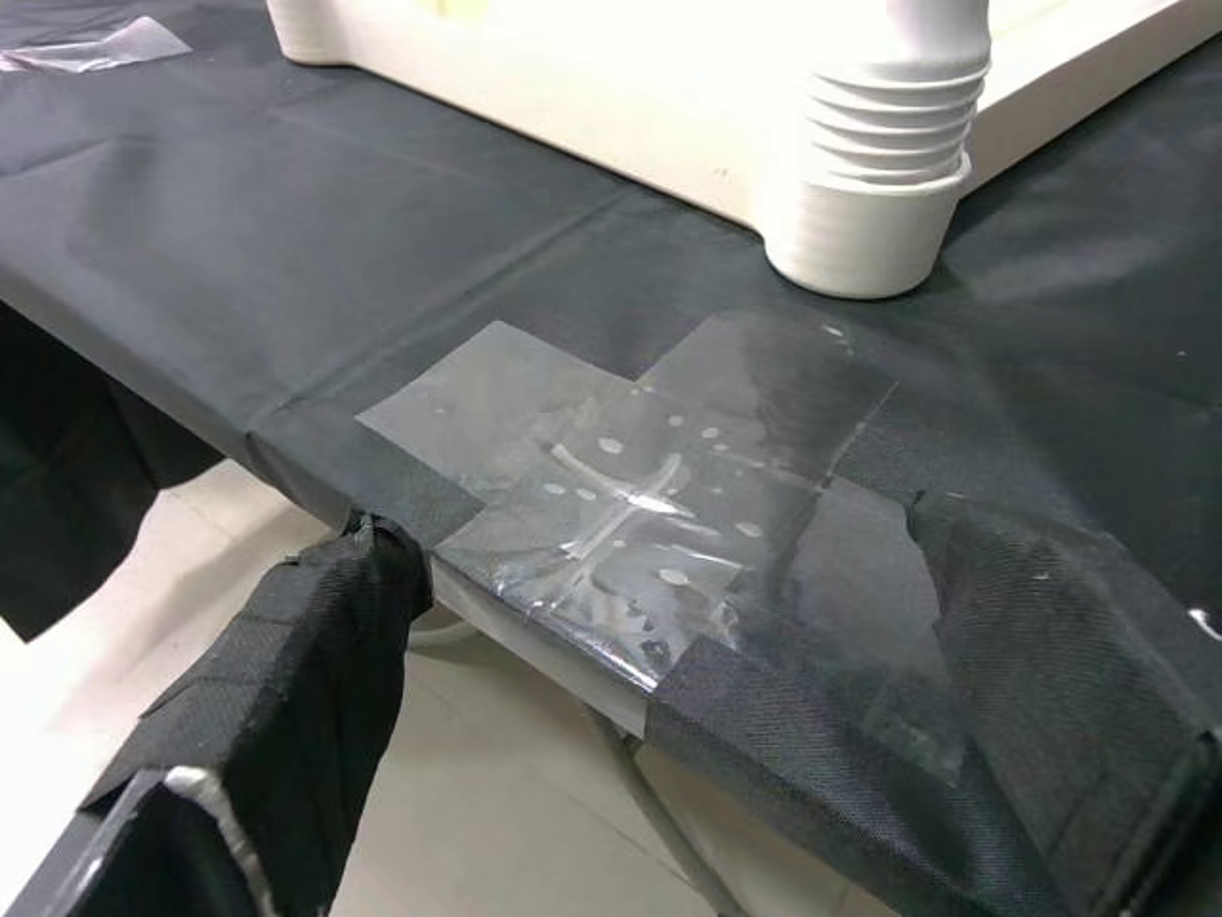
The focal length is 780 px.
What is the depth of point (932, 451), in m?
0.21
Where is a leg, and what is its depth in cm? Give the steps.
Location: (881, 180)
Opposite edges: (776, 125), (968, 158)
Apparent size = √((968 − 776)² + (158 − 125)²) = 195 px
True size ≈ 5.9 cm
Distance from the camera = focal length × true size ÷ apparent size = 780 × 5.9 ÷ 195 = 23.6 cm
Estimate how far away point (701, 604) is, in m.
0.18
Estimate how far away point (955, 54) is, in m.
0.20
